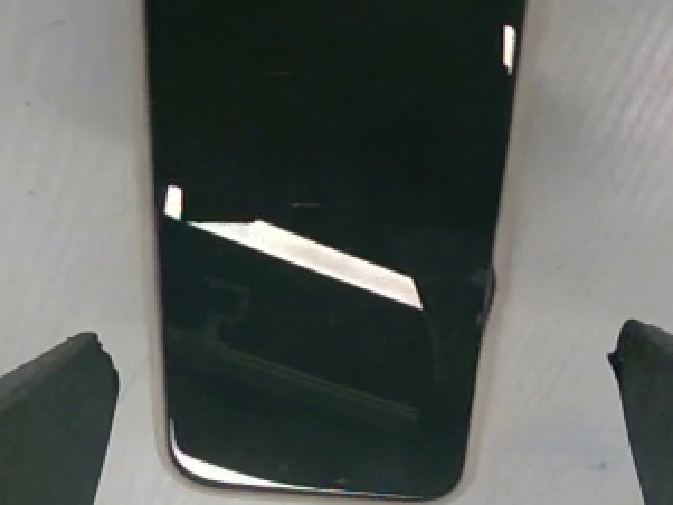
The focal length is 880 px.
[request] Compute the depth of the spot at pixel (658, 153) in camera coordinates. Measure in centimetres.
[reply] about 18 centimetres
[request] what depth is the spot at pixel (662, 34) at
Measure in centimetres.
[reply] about 17 centimetres
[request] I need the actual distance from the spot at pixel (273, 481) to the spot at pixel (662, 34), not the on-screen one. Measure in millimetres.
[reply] about 132 millimetres
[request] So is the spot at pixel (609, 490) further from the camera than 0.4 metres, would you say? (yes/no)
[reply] no
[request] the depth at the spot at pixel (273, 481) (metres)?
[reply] about 0.21 metres
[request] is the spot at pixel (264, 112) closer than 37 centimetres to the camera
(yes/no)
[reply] yes
